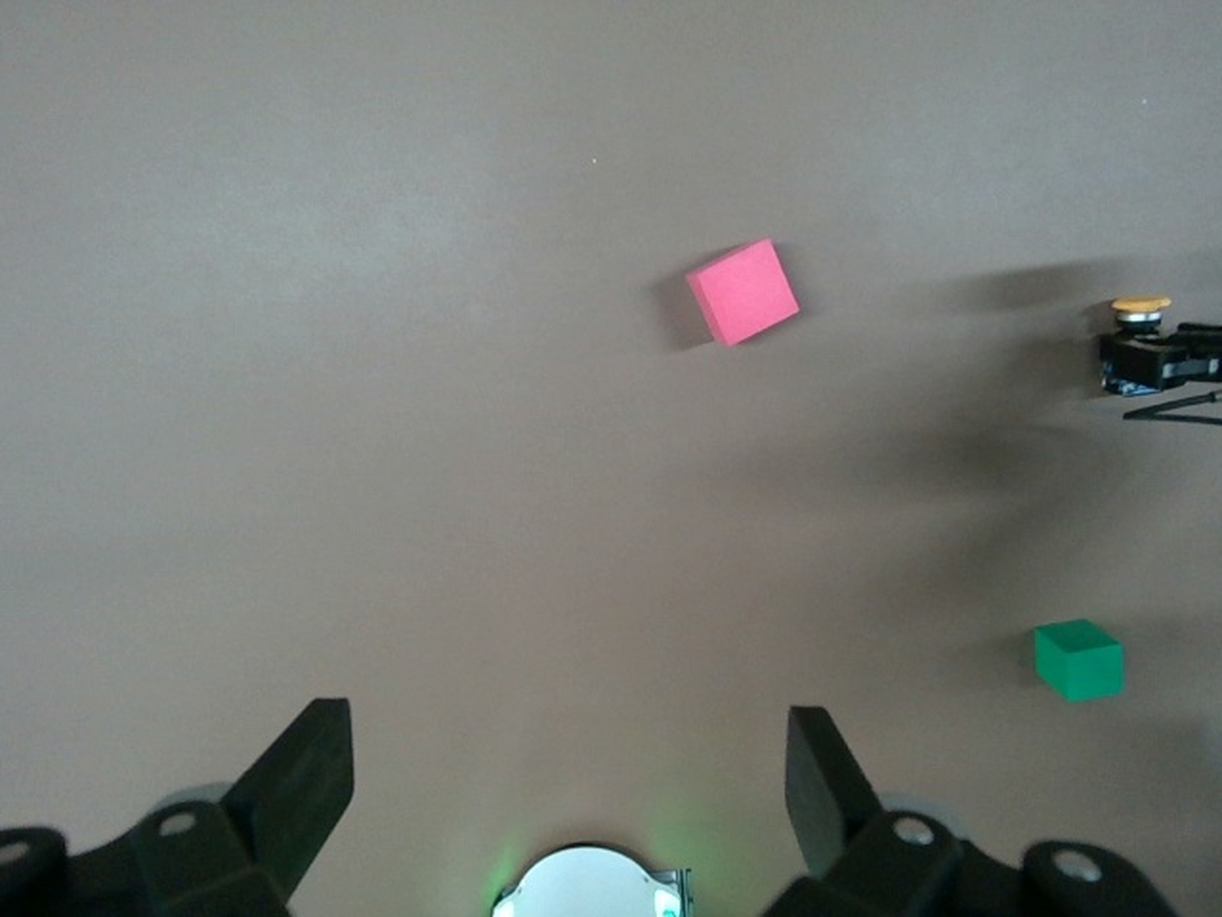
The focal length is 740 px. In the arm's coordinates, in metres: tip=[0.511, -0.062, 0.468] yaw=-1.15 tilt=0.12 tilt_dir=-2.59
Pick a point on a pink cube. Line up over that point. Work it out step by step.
Pink cube: at (745, 295)
Going straight down, the gripper lands at: (595, 423)
Gap right in the image ≈ 0.115 m
Gap up in the image ≈ 0.102 m
Image right, in the arm's axes = (cos(yaw), sin(yaw)) = (cos(-1.15), sin(-1.15)) = (0.408, -0.913)
Image up, in the arm's axes = (-sin(yaw), cos(yaw)) = (0.913, 0.408)
Move = gap right × image right + gap up × image up = 0.115 × (0.408, -0.913) + 0.102 × (0.913, 0.408) = (0.140, -0.063) m
Goal = tip + move = (0.511, -0.062) + (0.140, -0.063) = (0.651, -0.125) m
Distance to move = √(0.140² + (-0.063)²) = 0.154 m
Lined up before the move (within 0.02 m)? 0.154 ≥ 0.02, so no
